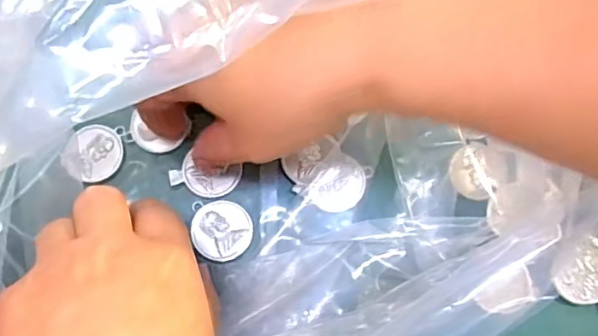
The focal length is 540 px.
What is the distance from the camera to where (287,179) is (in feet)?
0.88

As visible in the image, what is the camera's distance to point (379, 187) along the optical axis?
0.874ft

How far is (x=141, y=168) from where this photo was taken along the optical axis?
27.2 cm

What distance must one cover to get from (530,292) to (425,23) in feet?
0.36

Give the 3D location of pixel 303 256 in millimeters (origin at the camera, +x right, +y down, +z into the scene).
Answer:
(2, 42, 257)

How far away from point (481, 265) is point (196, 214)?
0.434 feet

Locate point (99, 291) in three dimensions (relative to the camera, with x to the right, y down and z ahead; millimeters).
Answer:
(-65, 40, 178)

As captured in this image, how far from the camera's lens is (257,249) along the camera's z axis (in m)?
0.26

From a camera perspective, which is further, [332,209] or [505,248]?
[332,209]

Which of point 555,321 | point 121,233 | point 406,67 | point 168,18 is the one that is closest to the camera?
point 168,18

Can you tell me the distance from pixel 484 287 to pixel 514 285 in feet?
0.04

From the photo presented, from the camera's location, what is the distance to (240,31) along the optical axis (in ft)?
0.51

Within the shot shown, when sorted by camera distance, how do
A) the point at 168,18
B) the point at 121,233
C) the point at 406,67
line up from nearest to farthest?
the point at 168,18 → the point at 406,67 → the point at 121,233

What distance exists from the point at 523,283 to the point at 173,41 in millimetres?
154

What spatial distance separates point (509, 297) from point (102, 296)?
0.481ft

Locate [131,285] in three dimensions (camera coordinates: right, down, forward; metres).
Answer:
(-0.056, 0.039, 0.181)

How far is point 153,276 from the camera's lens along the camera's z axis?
18.5 cm

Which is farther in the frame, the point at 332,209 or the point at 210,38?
the point at 332,209

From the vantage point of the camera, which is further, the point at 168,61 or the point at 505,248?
the point at 505,248

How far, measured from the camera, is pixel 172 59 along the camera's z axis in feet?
0.49

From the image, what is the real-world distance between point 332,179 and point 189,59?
0.426 feet

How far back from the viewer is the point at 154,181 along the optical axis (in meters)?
0.27

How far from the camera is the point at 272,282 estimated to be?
252 millimetres
